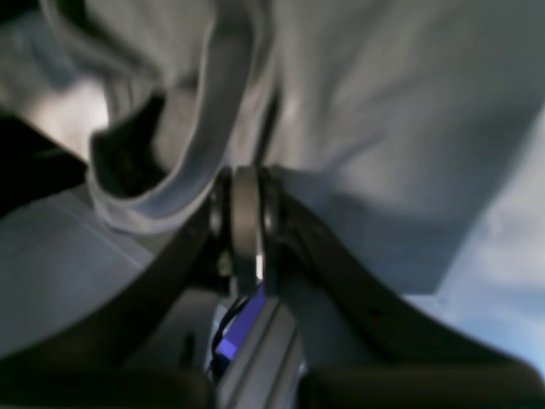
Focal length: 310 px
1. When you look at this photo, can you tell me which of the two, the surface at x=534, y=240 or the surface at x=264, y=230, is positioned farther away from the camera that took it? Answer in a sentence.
The more distant is the surface at x=534, y=240.
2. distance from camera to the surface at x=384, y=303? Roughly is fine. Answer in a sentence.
It's about 6 cm away.
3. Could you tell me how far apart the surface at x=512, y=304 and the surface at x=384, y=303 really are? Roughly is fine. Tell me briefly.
Close to 17 cm.
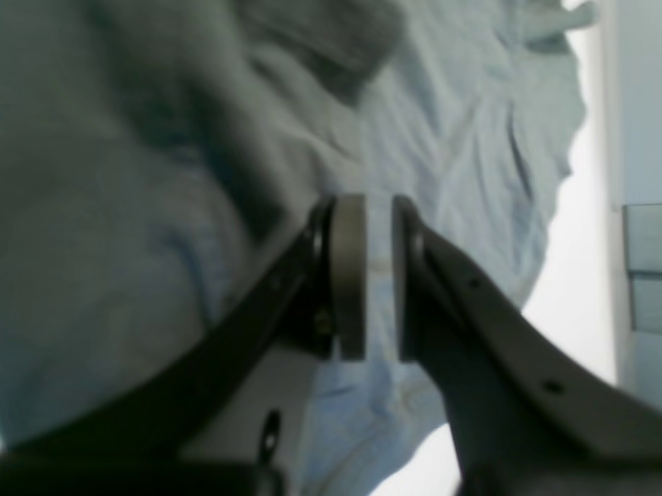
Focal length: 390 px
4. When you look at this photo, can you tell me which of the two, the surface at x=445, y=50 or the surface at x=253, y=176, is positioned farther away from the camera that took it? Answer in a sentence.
The more distant is the surface at x=445, y=50.
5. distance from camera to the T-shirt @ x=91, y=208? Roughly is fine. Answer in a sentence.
It's about 12 cm away.
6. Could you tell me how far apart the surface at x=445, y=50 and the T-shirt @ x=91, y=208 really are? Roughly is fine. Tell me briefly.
Close to 20 cm.
